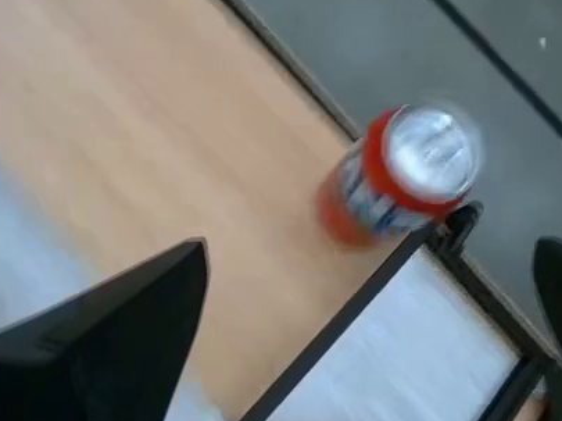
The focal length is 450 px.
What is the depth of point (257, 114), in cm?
33.7
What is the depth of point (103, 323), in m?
0.064
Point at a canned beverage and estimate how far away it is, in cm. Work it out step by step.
Position in the image: (400, 181)
Endpoints: (358, 143), (446, 215)
Apparent span = √((446 - 358)² + (215 - 143)²) = 114 px
Physical span ≈ 6.2 cm
Distance = focal length · physical span / apparent span = 450 · 6.2 / 114 = 24.5 cm
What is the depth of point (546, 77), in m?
1.816
